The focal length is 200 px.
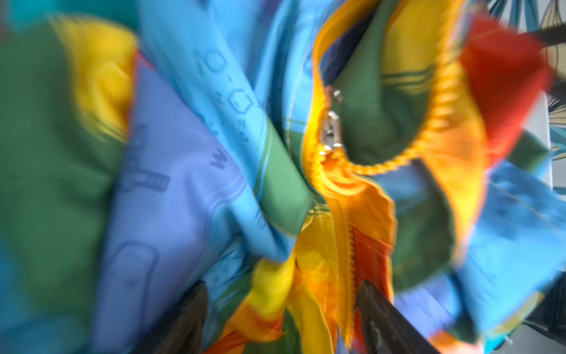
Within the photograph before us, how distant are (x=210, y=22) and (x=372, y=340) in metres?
0.13

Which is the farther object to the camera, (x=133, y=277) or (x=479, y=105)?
(x=479, y=105)

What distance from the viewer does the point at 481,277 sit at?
0.295 ft

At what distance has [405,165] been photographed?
3.20 inches

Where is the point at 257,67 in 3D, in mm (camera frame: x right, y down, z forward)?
(-9, -38, 75)

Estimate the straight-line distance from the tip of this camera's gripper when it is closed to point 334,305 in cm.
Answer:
3.4

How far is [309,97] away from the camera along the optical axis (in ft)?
0.25

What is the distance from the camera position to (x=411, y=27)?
0.236ft

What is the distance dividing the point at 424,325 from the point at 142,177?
130mm

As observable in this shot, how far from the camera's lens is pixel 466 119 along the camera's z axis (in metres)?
0.09

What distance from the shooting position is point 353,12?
81 millimetres

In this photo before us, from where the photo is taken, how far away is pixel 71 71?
0.07 metres

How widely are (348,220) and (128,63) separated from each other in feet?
0.38

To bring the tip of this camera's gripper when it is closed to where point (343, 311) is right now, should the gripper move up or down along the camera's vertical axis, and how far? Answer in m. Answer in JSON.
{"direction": "down", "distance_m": 0.018}

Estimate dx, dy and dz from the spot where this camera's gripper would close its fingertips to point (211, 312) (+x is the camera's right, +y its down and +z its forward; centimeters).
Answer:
(-3.4, 1.0, -0.2)

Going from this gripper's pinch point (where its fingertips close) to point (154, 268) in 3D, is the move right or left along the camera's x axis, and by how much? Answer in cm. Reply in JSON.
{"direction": "left", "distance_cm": 3.9}

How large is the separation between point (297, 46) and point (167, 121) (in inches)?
2.06

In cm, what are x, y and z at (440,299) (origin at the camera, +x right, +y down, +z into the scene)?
(7.4, 5.4, 9.2)

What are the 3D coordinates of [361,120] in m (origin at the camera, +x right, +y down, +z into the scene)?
(0.034, -0.022, 0.084)

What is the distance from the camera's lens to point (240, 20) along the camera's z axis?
0.249 ft

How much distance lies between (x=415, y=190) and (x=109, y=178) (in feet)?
0.38

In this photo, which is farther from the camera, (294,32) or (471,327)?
(471,327)

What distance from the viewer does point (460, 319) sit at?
9.5 cm

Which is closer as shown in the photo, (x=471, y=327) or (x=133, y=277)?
(x=133, y=277)
